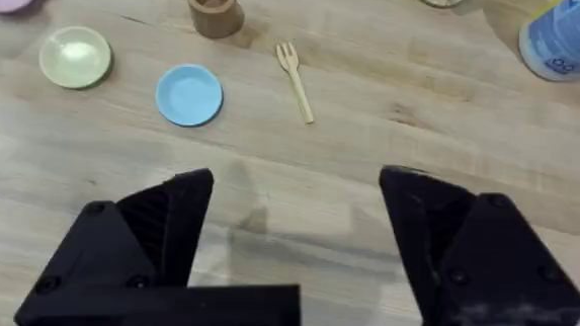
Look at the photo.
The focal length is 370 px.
Seen from the camera, of the spot at (17, 183) and the spot at (331, 13) the further one is the spot at (331, 13).
The z-distance from the camera to the container located at (213, 3) is 45.6 cm.
The blue plate located at (188, 94) is at a depth of 45.5 cm.
The container located at (213, 3) and the blue plate located at (188, 94) sit about 11.8 cm from each other.
The spot at (161, 179) sits 43.7 cm from the camera.
The z-distance from the camera to the spot at (239, 174) is 45.0 cm.
Relative to the camera, the spot at (413, 112) sits at a depth of 49.4 cm.
